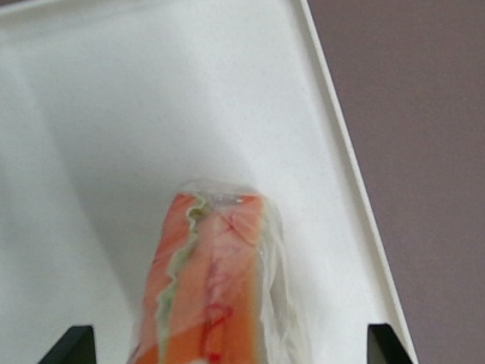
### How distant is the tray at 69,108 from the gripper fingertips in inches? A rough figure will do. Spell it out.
six inches

